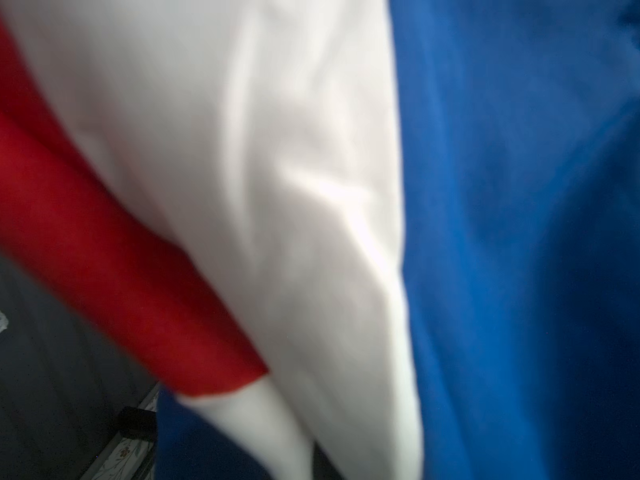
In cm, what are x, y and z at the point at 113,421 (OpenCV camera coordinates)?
(-41.9, 34.4, 52.2)

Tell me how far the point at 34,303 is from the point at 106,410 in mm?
256

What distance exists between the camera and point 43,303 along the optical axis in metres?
0.393

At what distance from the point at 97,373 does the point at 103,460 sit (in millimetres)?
144

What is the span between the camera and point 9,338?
35.4cm

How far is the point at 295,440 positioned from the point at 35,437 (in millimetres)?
589

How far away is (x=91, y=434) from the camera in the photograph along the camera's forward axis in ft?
1.571

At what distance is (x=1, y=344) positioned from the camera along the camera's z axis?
13.57 inches

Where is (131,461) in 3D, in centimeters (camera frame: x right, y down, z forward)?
(-34.3, 37.6, 46.9)

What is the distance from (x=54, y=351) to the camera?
0.411 m

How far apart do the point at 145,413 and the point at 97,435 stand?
91mm

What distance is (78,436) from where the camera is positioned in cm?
45.4

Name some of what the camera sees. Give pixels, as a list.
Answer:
- jacket (297, 208)

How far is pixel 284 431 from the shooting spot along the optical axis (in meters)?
0.060

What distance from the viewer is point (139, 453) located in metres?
0.480
